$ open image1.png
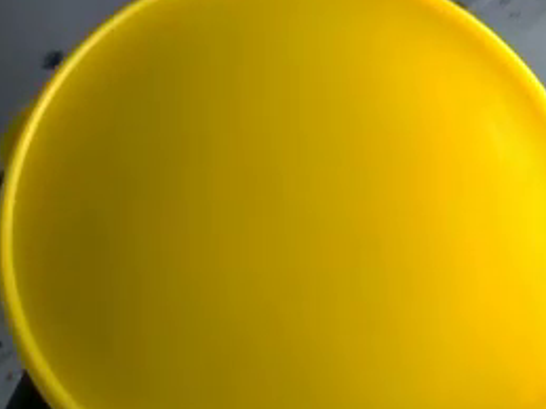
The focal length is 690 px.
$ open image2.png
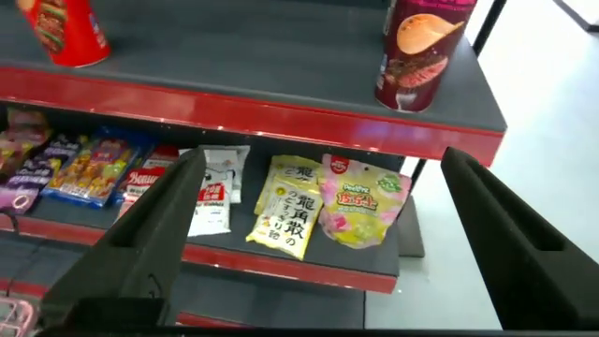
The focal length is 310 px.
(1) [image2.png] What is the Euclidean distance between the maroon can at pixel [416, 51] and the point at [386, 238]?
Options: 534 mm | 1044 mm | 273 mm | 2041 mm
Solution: 534 mm
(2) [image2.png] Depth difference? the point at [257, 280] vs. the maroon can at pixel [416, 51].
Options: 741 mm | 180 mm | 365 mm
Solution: 741 mm
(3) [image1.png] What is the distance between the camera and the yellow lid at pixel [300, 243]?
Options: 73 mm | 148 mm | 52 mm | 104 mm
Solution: 73 mm
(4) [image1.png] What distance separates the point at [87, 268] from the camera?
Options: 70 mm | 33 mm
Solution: 70 mm
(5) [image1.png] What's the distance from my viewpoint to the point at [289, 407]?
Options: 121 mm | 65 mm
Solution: 65 mm
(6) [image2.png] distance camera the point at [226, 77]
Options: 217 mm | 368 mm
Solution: 368 mm
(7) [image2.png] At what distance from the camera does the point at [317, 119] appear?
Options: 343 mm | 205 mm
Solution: 343 mm
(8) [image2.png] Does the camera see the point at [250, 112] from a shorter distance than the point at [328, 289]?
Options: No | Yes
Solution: Yes
